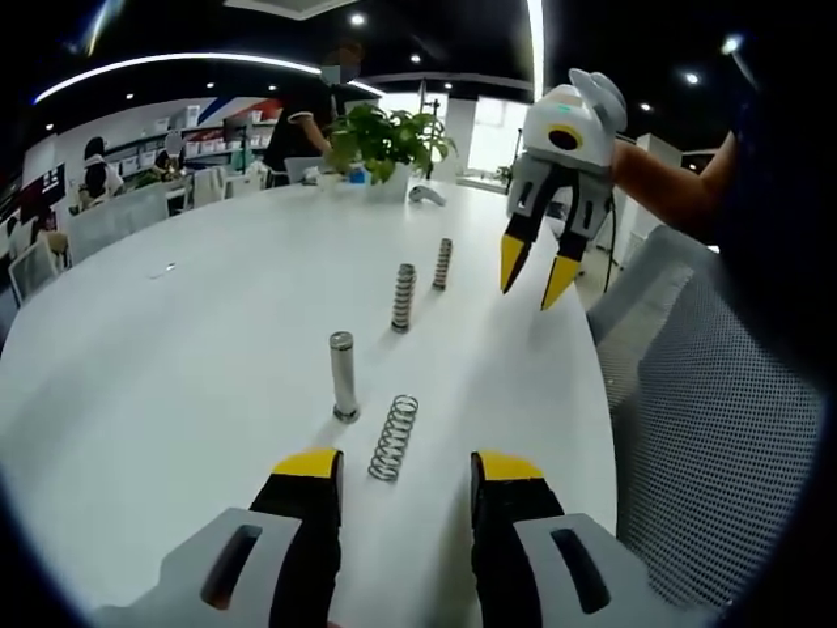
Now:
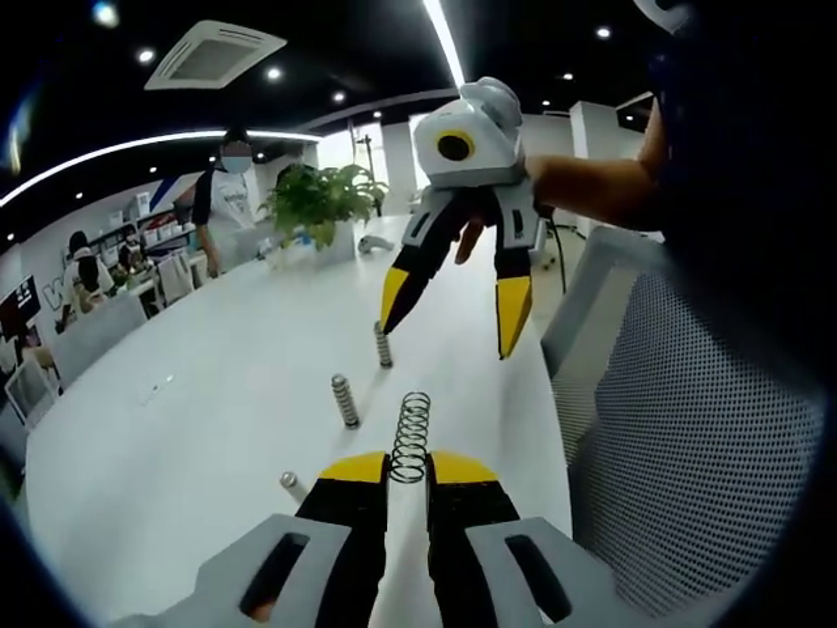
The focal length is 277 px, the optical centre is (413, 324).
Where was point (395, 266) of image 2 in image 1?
moved
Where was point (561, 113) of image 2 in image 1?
[629, 139]
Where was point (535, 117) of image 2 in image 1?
hidden
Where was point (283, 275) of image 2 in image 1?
[328, 201]
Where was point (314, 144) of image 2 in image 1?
[377, 98]
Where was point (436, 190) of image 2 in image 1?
moved
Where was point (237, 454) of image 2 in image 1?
[252, 336]
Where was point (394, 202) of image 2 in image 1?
[443, 170]
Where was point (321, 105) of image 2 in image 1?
[395, 63]
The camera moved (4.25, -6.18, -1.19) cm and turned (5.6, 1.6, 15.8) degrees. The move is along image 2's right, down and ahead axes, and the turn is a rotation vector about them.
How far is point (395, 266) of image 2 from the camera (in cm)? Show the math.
In image 1: it moved, so can't triangulate
Estimated depth ≈ 20.7 cm
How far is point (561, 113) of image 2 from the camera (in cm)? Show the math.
In image 1: (629, 139)
Lens distortion: too large to triangulate
Estimated depth ≈ 355.7 cm
